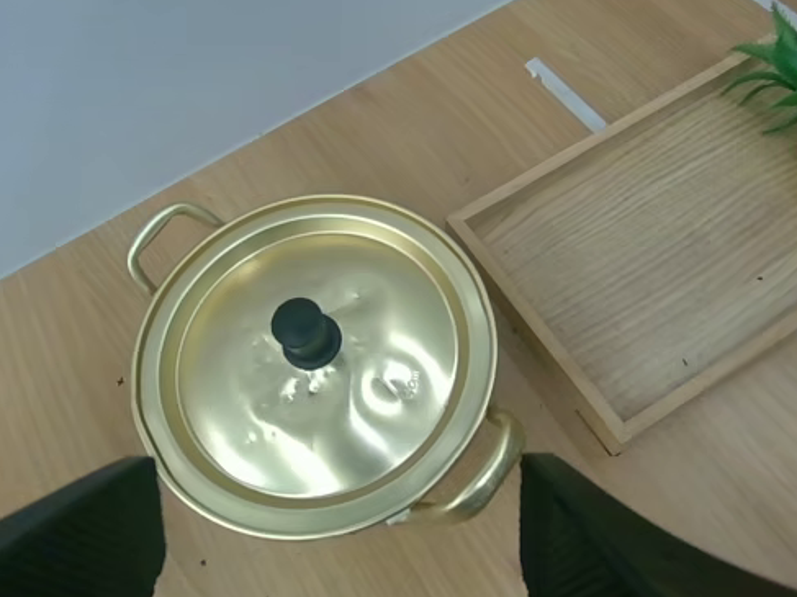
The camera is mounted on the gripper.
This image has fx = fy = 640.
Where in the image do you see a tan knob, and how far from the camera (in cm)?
I don't see a tan knob.
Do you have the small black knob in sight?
yes
